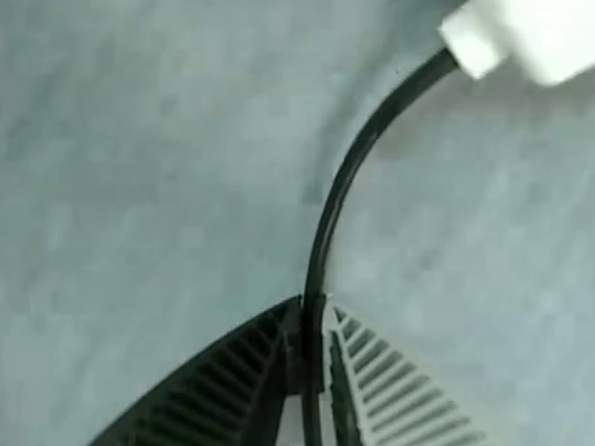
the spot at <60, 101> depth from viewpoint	13 cm
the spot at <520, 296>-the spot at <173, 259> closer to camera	The spot at <520, 296>
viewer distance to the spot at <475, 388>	12 cm
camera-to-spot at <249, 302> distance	13 cm
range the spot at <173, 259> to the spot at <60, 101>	4 cm
